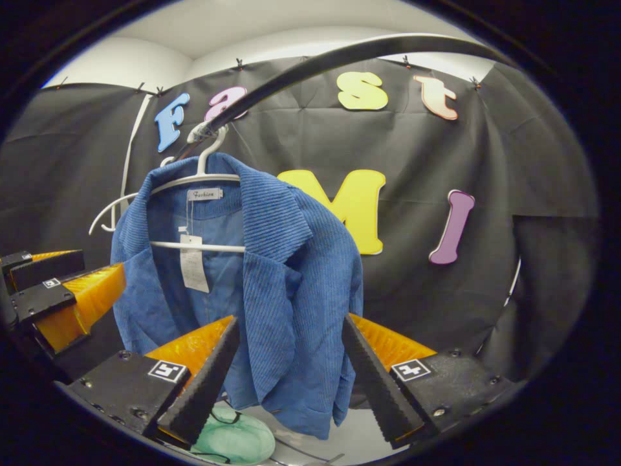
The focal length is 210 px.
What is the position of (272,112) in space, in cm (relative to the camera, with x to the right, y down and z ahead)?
(-13.7, -54.1, 68.0)

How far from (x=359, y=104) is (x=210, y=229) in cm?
77.3

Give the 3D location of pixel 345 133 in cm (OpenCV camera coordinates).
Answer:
(13.3, -40.6, 66.8)

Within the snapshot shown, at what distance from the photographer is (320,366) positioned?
0.22 metres

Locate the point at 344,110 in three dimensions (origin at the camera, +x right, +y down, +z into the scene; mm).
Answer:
(144, -533, 664)

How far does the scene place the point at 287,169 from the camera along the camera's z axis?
0.67m

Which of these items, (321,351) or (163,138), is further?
(163,138)

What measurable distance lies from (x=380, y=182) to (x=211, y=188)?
0.56m

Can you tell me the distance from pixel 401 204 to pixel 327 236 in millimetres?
526

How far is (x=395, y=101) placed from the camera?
2.092 feet

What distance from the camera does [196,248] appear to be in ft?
0.84

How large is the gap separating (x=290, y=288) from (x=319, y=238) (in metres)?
0.07

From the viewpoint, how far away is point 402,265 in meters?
0.66

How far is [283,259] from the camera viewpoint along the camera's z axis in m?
0.21

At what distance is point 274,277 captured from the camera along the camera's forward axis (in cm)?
20.1

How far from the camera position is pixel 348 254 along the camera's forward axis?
228 millimetres

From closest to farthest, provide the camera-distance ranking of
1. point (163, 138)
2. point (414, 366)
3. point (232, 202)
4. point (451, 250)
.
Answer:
point (414, 366) → point (232, 202) → point (451, 250) → point (163, 138)

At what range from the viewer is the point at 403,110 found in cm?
63.8

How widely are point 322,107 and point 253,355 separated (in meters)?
0.87

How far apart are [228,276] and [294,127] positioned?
658 millimetres

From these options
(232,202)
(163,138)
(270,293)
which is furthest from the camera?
(163,138)

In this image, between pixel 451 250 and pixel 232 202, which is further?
pixel 451 250

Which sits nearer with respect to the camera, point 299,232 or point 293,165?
point 299,232
